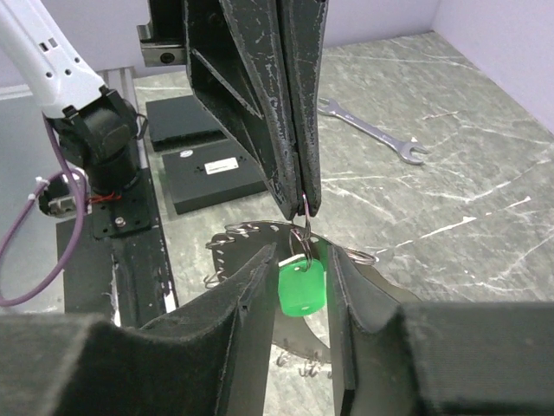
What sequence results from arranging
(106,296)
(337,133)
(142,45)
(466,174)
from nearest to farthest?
(142,45)
(106,296)
(466,174)
(337,133)

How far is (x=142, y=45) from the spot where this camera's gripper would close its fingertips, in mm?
113

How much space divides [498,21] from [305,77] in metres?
0.802

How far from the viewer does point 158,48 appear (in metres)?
0.168

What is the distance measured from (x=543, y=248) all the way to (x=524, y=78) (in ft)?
1.249

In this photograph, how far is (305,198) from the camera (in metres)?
0.142

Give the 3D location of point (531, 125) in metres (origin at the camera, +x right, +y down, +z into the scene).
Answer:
(0.485, -0.158, 0.661)

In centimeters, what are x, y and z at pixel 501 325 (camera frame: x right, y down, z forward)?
(2.0, 1.0, 3.1)

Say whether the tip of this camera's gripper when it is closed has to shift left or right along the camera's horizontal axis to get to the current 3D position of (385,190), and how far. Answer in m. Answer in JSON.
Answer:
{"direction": "right", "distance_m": 0.158}

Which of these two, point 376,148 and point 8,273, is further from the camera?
point 376,148

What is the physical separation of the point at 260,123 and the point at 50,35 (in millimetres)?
377

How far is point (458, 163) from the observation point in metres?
0.600

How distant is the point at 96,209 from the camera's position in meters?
0.538

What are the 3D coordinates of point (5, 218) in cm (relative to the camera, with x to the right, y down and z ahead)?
(-35.9, 1.4, 53.9)

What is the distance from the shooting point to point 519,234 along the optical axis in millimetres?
513

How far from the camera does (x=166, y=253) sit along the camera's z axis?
508 mm

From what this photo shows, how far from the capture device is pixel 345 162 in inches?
23.75

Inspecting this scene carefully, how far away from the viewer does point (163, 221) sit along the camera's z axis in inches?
21.13

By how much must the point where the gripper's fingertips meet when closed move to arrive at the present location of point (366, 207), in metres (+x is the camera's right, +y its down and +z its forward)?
(0.123, -0.019, 0.398)

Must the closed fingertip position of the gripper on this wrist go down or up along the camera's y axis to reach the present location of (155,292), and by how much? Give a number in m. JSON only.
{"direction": "down", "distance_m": 0.084}

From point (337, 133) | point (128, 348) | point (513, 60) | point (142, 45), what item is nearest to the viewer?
point (128, 348)

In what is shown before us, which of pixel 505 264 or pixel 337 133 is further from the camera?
pixel 337 133

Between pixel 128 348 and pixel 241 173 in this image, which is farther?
pixel 241 173

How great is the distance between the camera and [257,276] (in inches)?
4.32

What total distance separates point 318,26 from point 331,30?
2.548 ft

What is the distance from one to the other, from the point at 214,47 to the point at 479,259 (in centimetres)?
47.2

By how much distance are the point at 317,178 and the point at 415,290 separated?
381 millimetres
